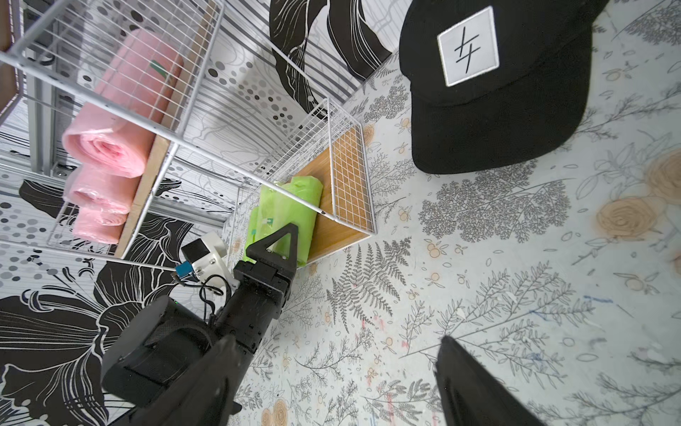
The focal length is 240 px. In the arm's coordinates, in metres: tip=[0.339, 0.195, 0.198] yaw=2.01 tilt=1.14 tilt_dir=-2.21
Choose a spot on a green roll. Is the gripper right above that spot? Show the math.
Green roll: at (254, 212)
Going straight down, the gripper lands at: (490, 347)
Error right in the picture ~ -0.370 m
Error up in the picture ~ 0.231 m
Picture right, in the arm's axes = (cos(yaw), sin(yaw)) = (cos(2.01), sin(2.01)) = (-0.425, 0.905)
Picture up, in the arm's axes = (-sin(yaw), cos(yaw)) = (-0.905, -0.425)
Move = error right * picture right + error up * picture up = -0.370 * (-0.425, 0.905) + 0.231 * (-0.905, -0.425) = (-0.052, -0.433) m
Target = tip + move = (0.339, 0.195) + (-0.052, -0.433) = (0.287, -0.238) m
Length of the move = sqrt((-0.052)**2 + (-0.433)**2) = 0.436 m
Lined up (within 0.02 m)? 0.436 >= 0.02, so no
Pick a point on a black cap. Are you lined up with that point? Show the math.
Black cap: at (495, 59)
Going straight down, the gripper lands at: (490, 347)
Error right in the picture ~ 0.079 m
Error up in the picture ~ 0.228 m
Picture right, in the arm's axes = (cos(yaw), sin(yaw)) = (cos(2.01), sin(2.01)) = (-0.425, 0.905)
Picture up, in the arm's axes = (-sin(yaw), cos(yaw)) = (-0.905, -0.425)
Move = error right * picture right + error up * picture up = 0.079 * (-0.425, 0.905) + 0.228 * (-0.905, -0.425) = (-0.240, -0.025) m
Target = tip + move = (0.339, 0.195) + (-0.240, -0.025) = (0.099, 0.170) m
Length of the move = sqrt((-0.240)**2 + (-0.025)**2) = 0.241 m
Lined up (within 0.02 m)? 0.241 >= 0.02, so no
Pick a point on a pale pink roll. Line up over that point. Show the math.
Pale pink roll: at (100, 191)
Going straight down, the gripper lands at: (490, 347)
Error right in the picture ~ -0.211 m
Error up in the picture ~ 0.117 m
Picture right, in the arm's axes = (cos(yaw), sin(yaw)) = (cos(2.01), sin(2.01)) = (-0.425, 0.905)
Picture up, in the arm's axes = (-sin(yaw), cos(yaw)) = (-0.905, -0.425)
Move = error right * picture right + error up * picture up = -0.211 * (-0.425, 0.905) + 0.117 * (-0.905, -0.425) = (-0.016, -0.241) m
Target = tip + move = (0.339, 0.195) + (-0.016, -0.241) = (0.323, -0.046) m
Length of the move = sqrt((-0.016)**2 + (-0.241)**2) = 0.242 m
Lined up to begin with (within 0.02 m)? 0.242 >= 0.02, so no
